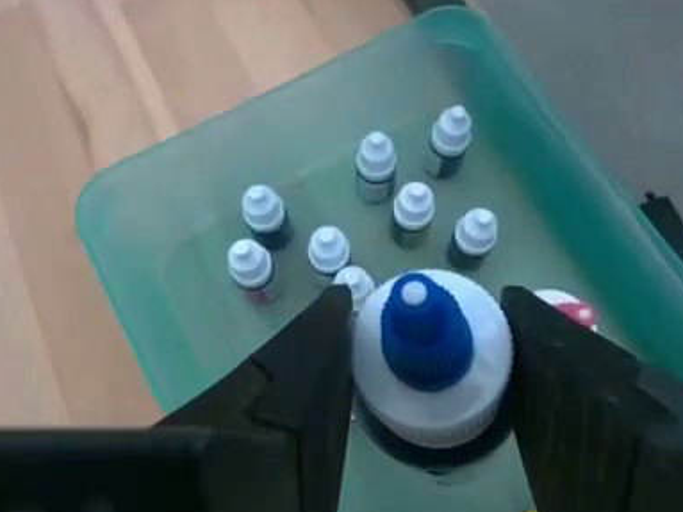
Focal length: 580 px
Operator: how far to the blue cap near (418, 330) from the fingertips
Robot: About 28 millimeters.
